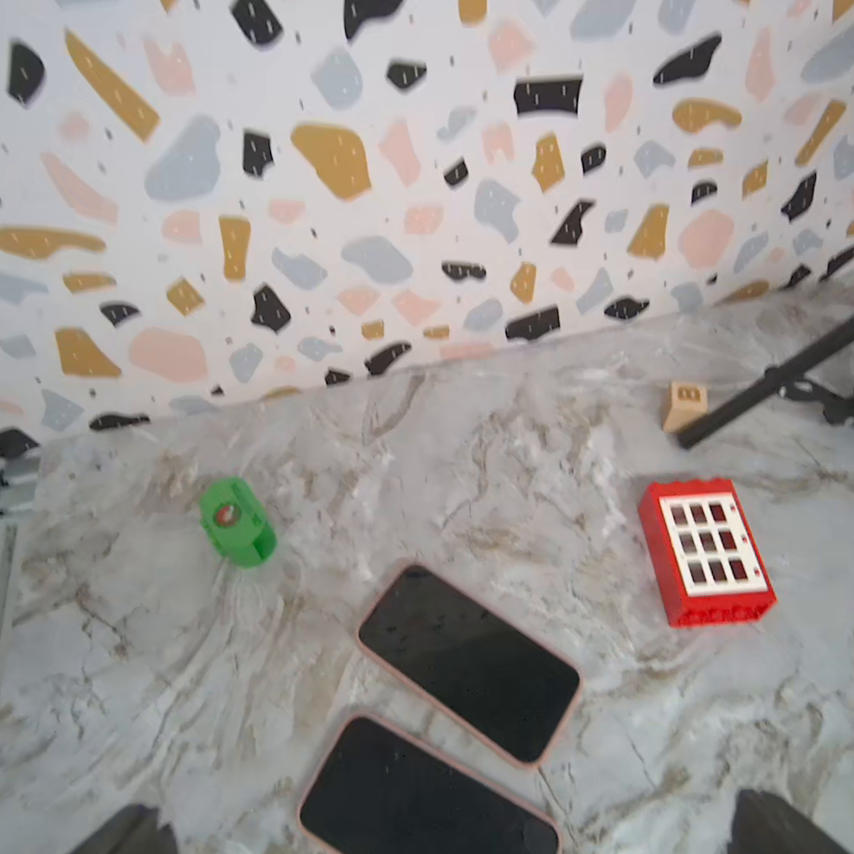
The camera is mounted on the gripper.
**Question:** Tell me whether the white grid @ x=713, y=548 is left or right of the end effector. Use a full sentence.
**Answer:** In this image, the white grid @ x=713, y=548 sits on the gripper's right.

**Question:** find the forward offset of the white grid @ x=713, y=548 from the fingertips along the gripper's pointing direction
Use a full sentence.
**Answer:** The gripper's remaining advance to be level with the white grid @ x=713, y=548 is 289 millimeters.

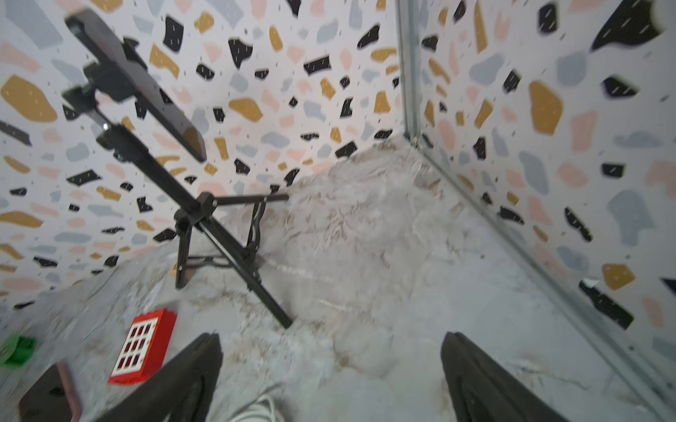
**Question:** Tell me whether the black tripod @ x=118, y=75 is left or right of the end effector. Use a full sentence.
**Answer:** In this image, the black tripod @ x=118, y=75 sits on the gripper's left.

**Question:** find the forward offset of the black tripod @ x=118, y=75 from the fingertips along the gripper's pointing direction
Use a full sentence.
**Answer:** The gripper's remaining advance to be level with the black tripod @ x=118, y=75 is 177 millimeters.

